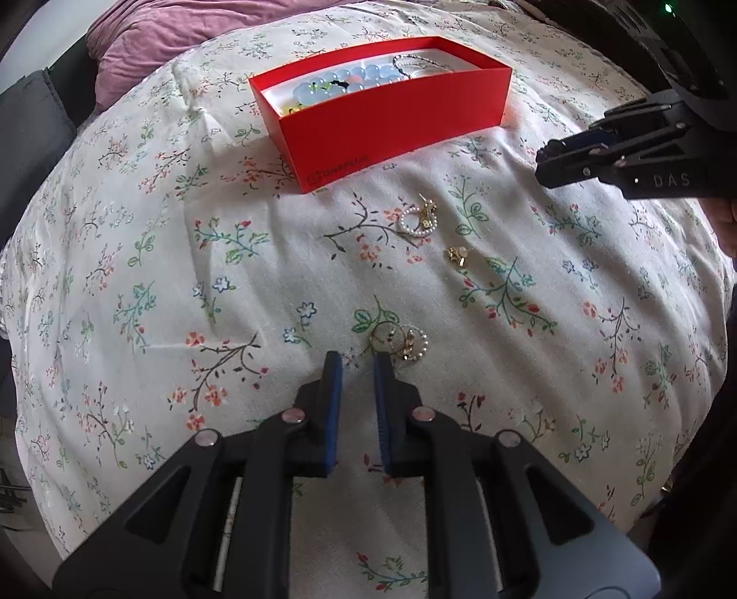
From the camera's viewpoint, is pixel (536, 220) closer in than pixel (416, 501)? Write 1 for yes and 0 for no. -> 0
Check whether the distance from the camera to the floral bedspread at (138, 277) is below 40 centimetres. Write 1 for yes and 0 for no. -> 1
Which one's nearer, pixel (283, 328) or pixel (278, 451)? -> Pixel (278, 451).
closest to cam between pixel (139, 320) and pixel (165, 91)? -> Pixel (139, 320).
